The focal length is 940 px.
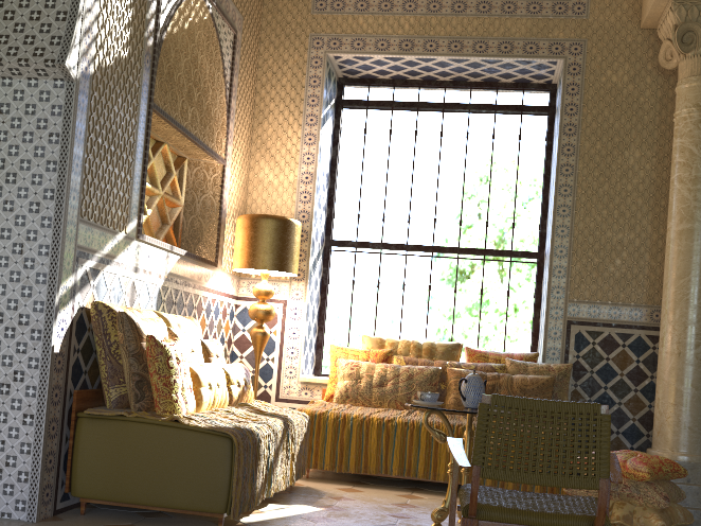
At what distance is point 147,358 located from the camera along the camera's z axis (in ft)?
22.6

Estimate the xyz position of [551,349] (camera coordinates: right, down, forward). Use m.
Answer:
(2.31, 1.00, 10.85)

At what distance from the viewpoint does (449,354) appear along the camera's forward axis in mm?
10772

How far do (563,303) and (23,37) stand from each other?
6.73 m

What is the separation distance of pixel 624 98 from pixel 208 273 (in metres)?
5.17

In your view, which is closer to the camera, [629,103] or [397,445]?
[397,445]

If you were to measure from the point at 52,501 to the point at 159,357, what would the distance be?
1.28 meters

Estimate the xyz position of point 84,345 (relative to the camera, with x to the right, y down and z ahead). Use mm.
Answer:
(-2026, 624, 7031)

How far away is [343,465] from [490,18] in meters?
5.54

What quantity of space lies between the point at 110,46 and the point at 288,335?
193 inches

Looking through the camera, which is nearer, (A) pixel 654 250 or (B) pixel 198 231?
(B) pixel 198 231

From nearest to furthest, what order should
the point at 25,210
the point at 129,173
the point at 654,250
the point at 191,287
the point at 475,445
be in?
the point at 475,445
the point at 25,210
the point at 129,173
the point at 191,287
the point at 654,250

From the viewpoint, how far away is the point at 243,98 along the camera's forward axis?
36.5 ft

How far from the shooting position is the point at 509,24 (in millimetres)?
11341

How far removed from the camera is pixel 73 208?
6721mm

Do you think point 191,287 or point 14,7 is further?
point 191,287

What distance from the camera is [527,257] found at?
12.0m

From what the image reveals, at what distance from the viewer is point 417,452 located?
961 cm

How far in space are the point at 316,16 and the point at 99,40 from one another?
505 cm

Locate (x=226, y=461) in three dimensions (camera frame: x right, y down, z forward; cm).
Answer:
(-88, 141, 655)

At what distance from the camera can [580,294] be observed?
10.9m

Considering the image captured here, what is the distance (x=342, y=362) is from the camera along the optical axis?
34.5ft

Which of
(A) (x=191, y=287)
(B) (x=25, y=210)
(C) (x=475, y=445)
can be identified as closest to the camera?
(C) (x=475, y=445)
